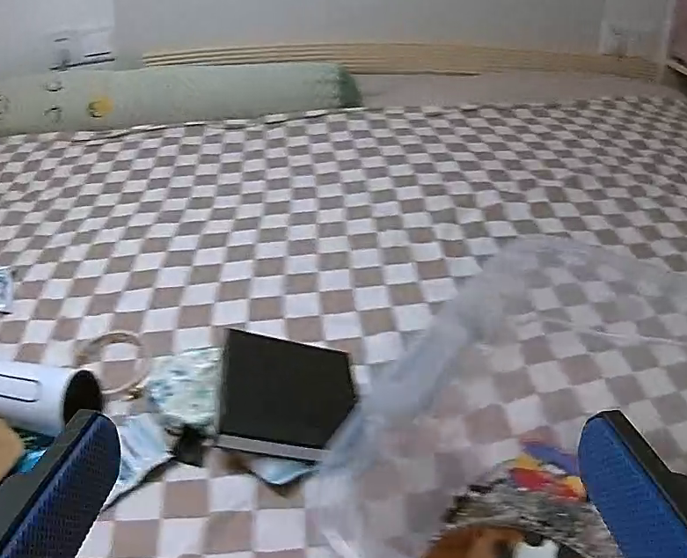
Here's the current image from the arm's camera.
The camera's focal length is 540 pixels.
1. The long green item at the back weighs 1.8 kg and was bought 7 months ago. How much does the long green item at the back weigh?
1.8 kg
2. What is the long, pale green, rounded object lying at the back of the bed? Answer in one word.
Bolster
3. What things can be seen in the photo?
A checkered bed cover, a long green bolster, a black box-like object, a white cylinder, a ring-shaped item, some small packets and a clear plastic bag.
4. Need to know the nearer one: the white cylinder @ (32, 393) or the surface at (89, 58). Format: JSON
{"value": "white cylinder @ (32, 393)"}
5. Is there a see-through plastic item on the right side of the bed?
Yes, there is.
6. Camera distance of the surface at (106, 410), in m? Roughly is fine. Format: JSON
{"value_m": 0.47}
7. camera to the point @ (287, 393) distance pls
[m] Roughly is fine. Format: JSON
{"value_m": 0.44}
